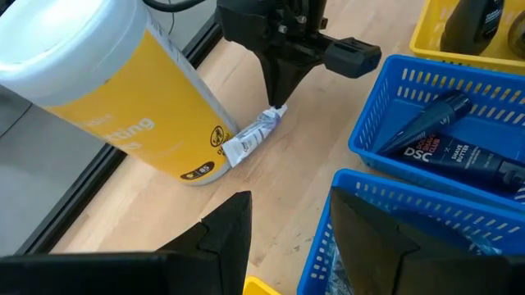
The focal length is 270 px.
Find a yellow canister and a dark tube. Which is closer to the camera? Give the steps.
Yellow canister: pixel (93, 62), depth ≈ 15.7 cm
Dark tube: pixel (440, 154), depth ≈ 24.8 cm
Depths: 15.7 < 24.8
Answer: yellow canister
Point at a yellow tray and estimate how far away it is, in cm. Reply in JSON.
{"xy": [496, 60], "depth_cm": 23.1}
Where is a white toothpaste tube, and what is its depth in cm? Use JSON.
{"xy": [239, 147], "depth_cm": 30.3}
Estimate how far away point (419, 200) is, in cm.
21.2
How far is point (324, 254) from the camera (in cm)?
22.7
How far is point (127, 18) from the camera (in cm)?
17.3
